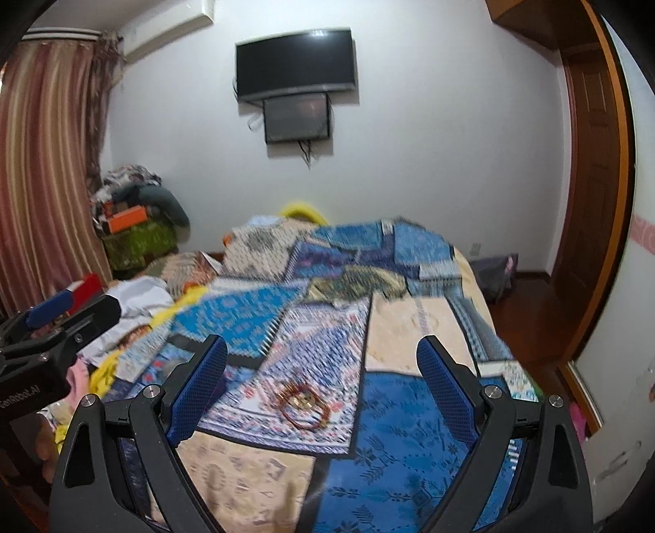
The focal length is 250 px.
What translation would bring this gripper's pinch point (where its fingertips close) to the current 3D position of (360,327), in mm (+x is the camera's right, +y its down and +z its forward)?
(62, 51, 256)

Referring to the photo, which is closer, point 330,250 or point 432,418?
point 432,418

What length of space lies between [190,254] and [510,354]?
131.3 centimetres

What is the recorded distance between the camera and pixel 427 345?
0.350 feet

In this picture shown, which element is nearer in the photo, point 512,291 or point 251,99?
point 251,99

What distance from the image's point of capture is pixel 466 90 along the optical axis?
1.11m

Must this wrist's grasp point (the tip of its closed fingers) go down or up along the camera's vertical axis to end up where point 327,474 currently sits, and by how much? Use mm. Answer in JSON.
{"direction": "down", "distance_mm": 132}

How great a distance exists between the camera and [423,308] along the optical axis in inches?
17.98

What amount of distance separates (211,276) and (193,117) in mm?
1207

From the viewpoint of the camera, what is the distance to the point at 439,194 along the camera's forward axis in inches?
57.57

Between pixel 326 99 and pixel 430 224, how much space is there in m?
1.03

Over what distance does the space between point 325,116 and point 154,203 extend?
1.26m

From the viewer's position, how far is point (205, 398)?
8.8 cm

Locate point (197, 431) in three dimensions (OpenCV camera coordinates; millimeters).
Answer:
(-132, 174, 210)

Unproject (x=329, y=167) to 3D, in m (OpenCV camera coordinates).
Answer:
(0.065, -0.645, 1.485)

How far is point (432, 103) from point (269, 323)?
61.93 inches

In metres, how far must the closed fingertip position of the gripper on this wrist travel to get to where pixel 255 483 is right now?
0.17

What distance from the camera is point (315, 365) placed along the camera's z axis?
31.3 centimetres

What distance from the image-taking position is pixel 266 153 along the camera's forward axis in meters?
1.48

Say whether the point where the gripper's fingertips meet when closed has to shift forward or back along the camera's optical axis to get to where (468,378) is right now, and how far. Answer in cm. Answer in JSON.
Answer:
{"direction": "back", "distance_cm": 5.0}

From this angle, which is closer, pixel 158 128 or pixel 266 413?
pixel 266 413

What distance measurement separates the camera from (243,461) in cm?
17.8

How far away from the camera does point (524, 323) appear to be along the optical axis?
3.928 ft

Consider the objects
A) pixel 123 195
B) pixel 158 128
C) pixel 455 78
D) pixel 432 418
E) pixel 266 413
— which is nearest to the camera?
pixel 432 418

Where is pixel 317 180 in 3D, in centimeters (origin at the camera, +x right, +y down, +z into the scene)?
(-0.9, -57.4, 153.5)

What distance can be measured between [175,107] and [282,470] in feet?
6.87

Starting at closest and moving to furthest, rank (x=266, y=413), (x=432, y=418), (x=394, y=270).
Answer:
(x=432, y=418)
(x=266, y=413)
(x=394, y=270)
